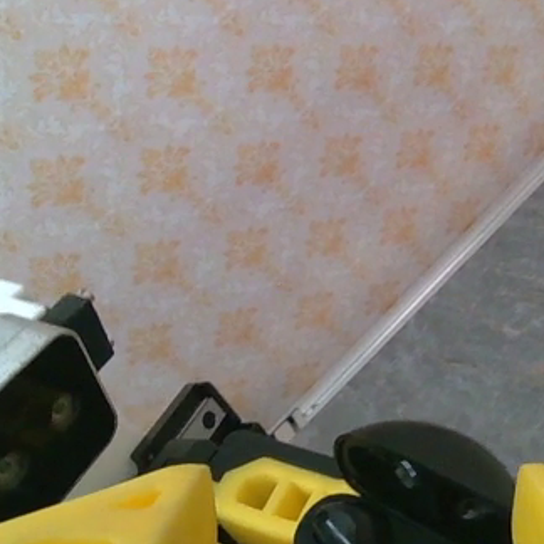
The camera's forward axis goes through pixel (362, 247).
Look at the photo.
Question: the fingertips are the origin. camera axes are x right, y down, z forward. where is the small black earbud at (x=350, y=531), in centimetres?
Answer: (-0.3, 2.4, 4.3)

